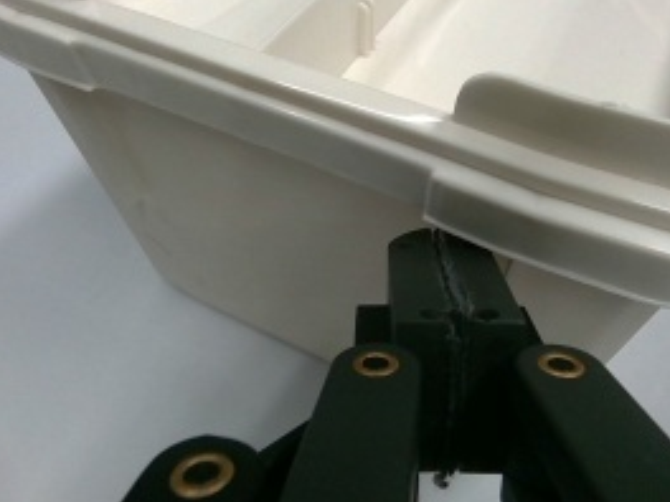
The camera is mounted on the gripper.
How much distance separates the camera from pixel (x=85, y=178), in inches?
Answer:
Approx. 10.3 inches
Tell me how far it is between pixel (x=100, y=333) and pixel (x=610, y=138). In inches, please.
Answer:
Approx. 7.7 inches
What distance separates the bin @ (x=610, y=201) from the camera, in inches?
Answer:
Approx. 3.1 inches
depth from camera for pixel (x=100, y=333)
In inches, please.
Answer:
Approx. 8.5 inches
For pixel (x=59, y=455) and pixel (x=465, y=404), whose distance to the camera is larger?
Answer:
Pixel (x=59, y=455)
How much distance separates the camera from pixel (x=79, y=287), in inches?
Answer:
Approx. 9.0 inches
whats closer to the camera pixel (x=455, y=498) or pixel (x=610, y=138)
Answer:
Pixel (x=610, y=138)
